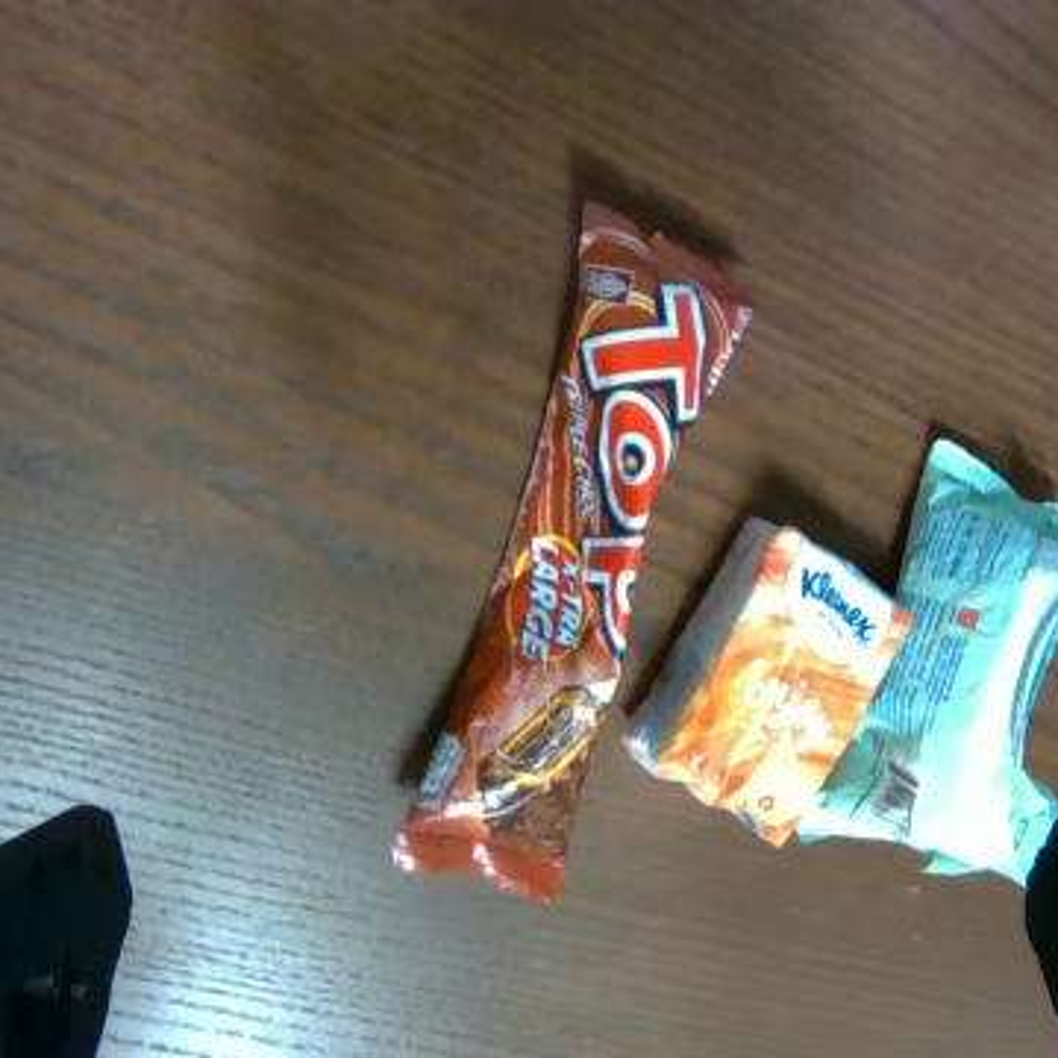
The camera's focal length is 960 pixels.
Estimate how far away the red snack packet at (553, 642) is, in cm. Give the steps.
Physical size ≈ 17.0 cm
Edges: (483, 877), (672, 246)
Size in the image = √((672 − 483)² + (877 − 246)²) = 659 px
Distance from the camera = focal length × physical size ÷ size in the image = 960 × 17.0 ÷ 659 = 24.8 cm
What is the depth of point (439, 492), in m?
0.249
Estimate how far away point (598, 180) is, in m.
0.249
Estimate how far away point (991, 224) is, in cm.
28.5
